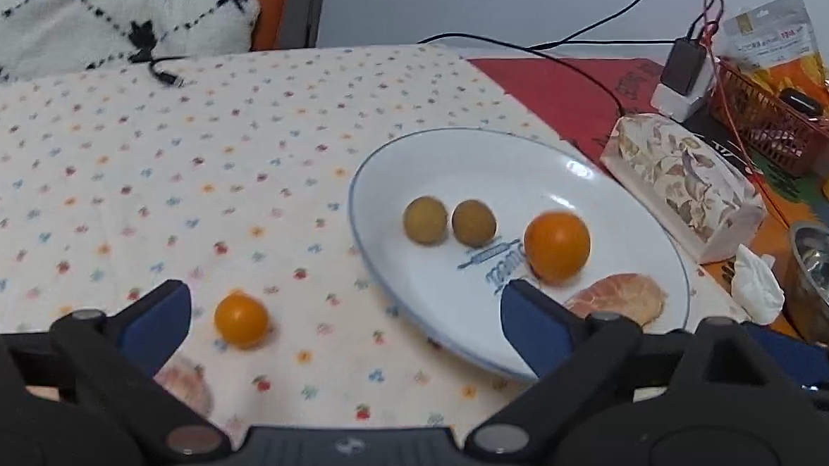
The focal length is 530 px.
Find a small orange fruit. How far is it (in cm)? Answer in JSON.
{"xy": [242, 319], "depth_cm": 22.6}
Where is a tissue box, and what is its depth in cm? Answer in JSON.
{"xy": [682, 178], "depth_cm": 35.0}
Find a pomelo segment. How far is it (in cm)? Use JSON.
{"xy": [619, 298], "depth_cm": 25.5}
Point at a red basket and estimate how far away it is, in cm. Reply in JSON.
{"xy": [777, 122], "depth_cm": 53.1}
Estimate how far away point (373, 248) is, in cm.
26.3
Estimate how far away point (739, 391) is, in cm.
5.8
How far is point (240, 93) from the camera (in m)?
0.438
